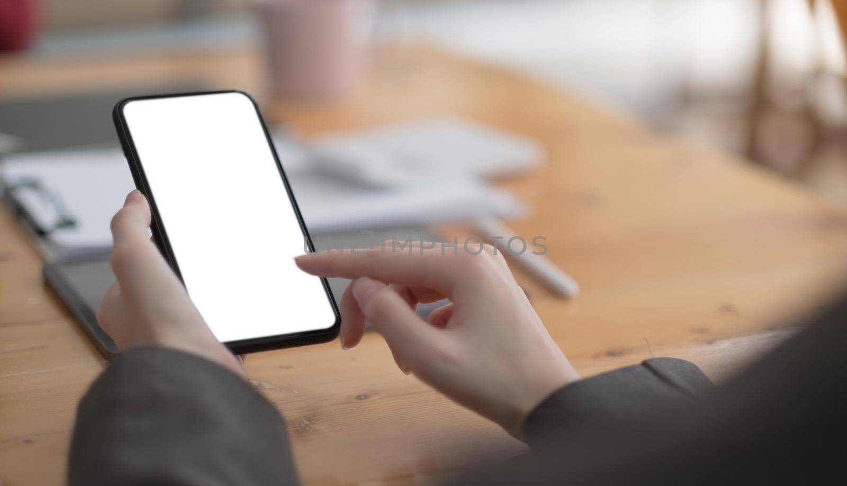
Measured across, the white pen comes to 1.2 centimetres.
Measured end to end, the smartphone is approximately 15.7 centimetres.
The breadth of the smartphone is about 7.9 centimetres.
